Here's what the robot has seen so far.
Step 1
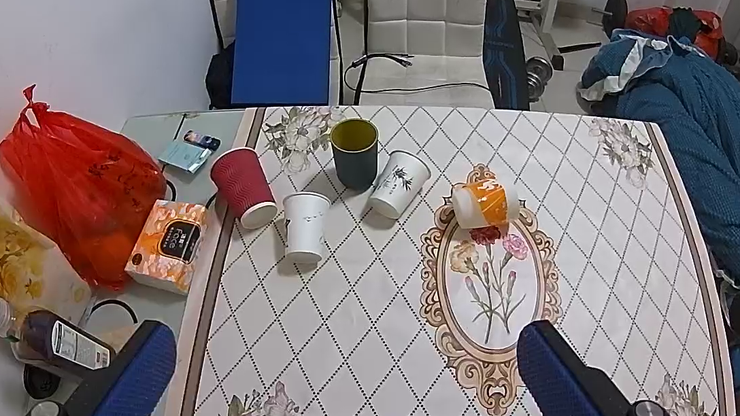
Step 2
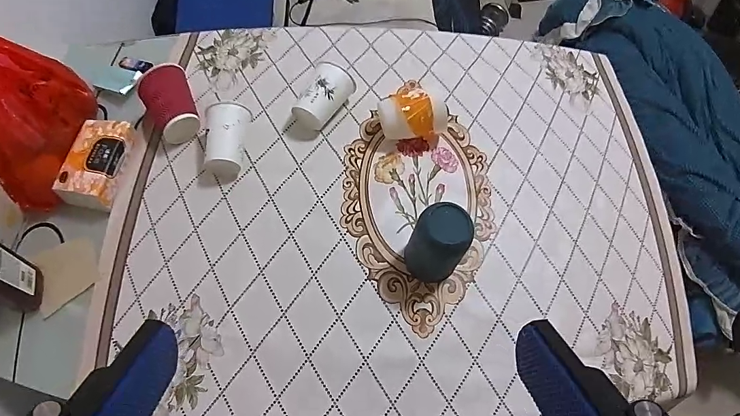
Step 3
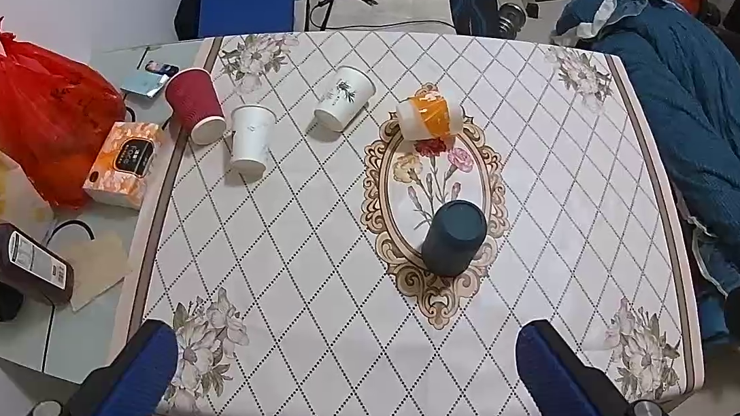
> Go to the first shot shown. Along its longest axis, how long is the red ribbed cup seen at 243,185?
12.9 centimeters
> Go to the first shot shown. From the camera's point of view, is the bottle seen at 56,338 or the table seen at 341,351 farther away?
the table
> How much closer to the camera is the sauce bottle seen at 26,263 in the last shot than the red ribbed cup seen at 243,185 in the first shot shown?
18.2 centimeters
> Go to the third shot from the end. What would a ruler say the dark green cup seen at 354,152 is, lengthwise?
11.4 centimeters
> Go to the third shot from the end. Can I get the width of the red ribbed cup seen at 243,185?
7.8 centimeters
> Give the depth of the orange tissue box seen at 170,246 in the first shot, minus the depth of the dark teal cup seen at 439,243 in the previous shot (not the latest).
15.7 centimeters
